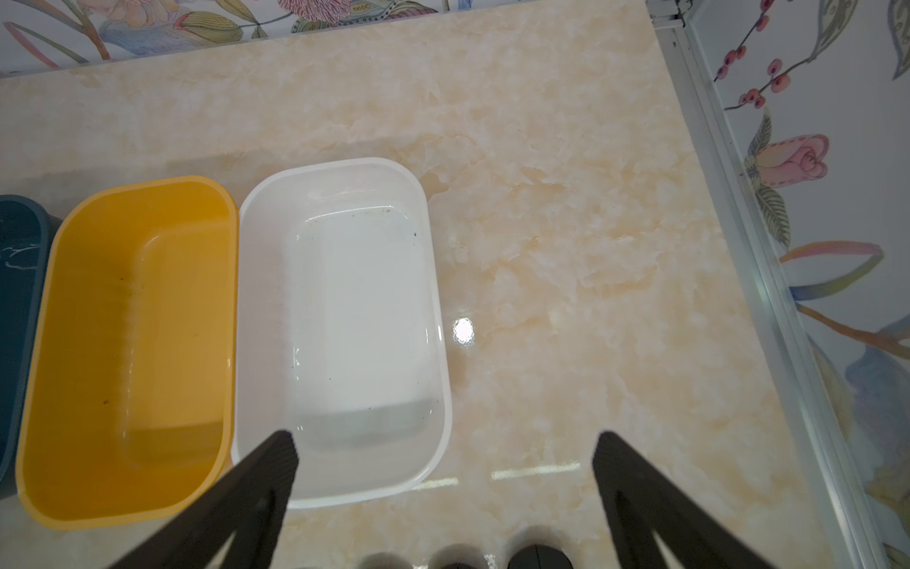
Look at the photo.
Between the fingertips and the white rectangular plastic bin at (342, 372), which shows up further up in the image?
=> the white rectangular plastic bin at (342, 372)
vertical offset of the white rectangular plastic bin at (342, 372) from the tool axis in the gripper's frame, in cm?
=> 12.3 down
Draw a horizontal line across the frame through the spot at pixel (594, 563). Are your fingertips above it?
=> yes
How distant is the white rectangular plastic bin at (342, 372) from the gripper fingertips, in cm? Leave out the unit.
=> 22.8
